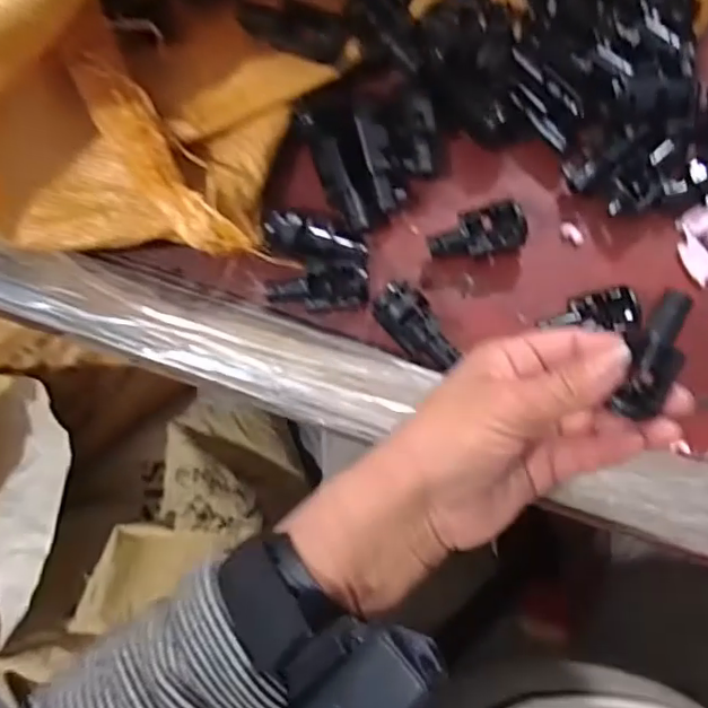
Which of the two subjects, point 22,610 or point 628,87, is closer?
point 628,87

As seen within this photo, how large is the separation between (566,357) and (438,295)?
0.348ft

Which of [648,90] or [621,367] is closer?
[621,367]

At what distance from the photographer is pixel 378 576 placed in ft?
0.815

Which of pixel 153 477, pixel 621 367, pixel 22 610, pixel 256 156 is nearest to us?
pixel 621 367

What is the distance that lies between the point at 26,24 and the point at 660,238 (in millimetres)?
317

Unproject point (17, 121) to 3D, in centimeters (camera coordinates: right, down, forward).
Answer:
(-15.9, -11.2, 33.2)

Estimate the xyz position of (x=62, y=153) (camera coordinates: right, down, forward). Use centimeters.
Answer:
(-15.1, -10.7, 36.3)

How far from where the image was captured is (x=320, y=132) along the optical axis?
34.5 cm

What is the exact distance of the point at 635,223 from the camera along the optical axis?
34.8 cm

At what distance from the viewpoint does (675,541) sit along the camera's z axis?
0.298 m

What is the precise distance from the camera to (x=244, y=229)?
0.345 meters

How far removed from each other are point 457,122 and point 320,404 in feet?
0.582

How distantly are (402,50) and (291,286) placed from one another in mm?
137

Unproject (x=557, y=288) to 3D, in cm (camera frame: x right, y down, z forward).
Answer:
(11.4, -3.7, 34.7)

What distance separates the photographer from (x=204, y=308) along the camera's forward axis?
34.9 centimetres

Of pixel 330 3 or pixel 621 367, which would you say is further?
pixel 330 3

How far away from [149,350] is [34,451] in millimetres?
478

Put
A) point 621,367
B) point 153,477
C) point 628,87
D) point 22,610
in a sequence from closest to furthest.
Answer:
point 621,367 < point 628,87 < point 22,610 < point 153,477

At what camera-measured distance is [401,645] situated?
0.739ft

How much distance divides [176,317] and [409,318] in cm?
12.1

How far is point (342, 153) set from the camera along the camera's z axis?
34.6cm

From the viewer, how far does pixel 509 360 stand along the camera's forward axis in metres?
0.262
